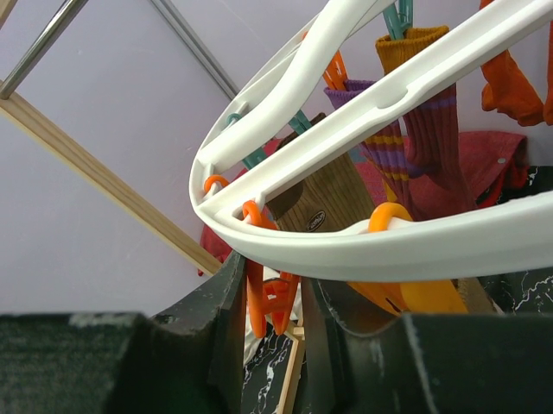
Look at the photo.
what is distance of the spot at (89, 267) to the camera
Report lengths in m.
Roughly 0.764 metres
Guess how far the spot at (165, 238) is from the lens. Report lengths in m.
Roughly 0.432 metres
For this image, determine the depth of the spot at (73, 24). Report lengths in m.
Roughly 0.687 metres
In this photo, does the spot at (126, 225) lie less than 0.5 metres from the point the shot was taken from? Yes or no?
No
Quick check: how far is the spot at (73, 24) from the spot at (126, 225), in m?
Roughly 0.438 metres
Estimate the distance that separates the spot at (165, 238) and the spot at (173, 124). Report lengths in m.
Roughly 0.495 metres
